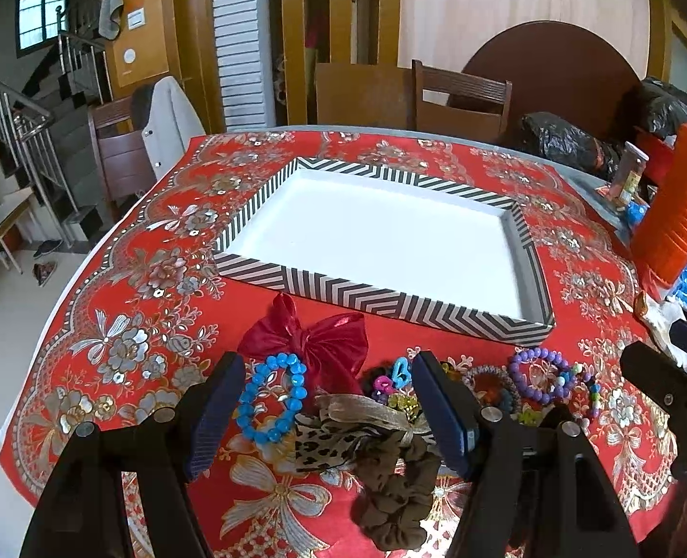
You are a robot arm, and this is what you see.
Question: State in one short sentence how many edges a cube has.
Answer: A cube has twelve edges.

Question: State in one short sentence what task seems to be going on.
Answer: Hair accessories and bracelets are apparently being sorted into a tray.

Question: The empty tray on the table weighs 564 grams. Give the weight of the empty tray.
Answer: 564 grams

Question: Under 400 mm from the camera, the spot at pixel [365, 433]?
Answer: Yes.

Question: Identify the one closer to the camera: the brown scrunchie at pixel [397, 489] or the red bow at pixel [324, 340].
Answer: brown scrunchie

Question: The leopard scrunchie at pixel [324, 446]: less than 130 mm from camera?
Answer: No.

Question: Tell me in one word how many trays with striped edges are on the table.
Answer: One

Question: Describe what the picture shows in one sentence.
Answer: A black gripper is above a table with a red floral cloth, where beaded bracelets and hair accessories lie in front of an empty white tray, with chairs and a staircase behind.

